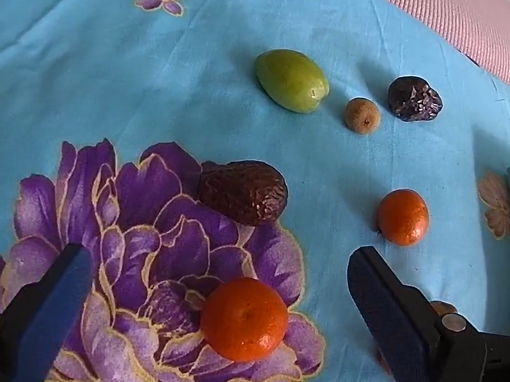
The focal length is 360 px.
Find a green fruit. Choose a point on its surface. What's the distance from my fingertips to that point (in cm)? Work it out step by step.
Where the fingertips would meet: at (217, 240), depth ≈ 13.1 cm
Green fruit: at (291, 79), depth ≈ 21.9 cm
Forward = object depth − fingertip depth = 21.9 − 13.1 = 8.8 cm
Right of the fingertips ≈ 4.7 cm
Down from the fingertips ≈ -7.8 cm
Total distance = √(forward² + right² + down²) = √(8.8² + 4.7² + (-7.8)²) = 12.7 cm
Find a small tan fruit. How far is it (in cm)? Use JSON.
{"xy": [363, 115], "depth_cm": 22.8}
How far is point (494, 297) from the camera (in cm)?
19.0
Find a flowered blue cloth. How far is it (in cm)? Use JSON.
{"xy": [37, 63], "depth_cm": 20.0}
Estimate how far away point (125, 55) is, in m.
0.222
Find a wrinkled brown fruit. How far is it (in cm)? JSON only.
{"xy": [244, 192], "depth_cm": 16.5}
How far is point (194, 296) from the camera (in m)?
0.160
